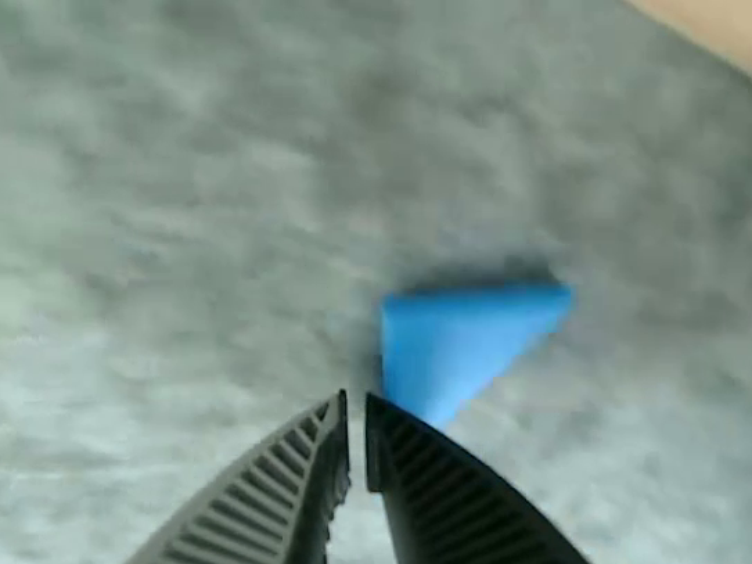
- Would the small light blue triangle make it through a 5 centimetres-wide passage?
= yes
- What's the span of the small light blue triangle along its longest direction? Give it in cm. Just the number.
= 3.6
